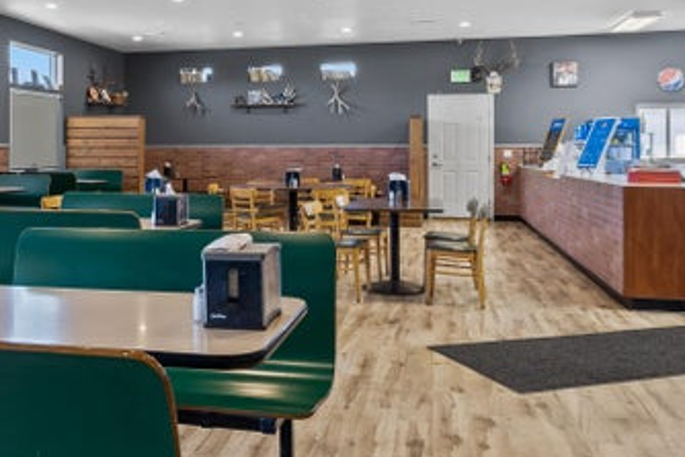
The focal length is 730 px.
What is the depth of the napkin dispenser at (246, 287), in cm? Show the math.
Opposite edges: (241, 233), (241, 330)
True size ≈ 22.4 cm
Apparent size = 330 - 233 = 97 px
Depth = focal length · true size / apparent size = 730 · 22.4 / 97 = 168.6 cm
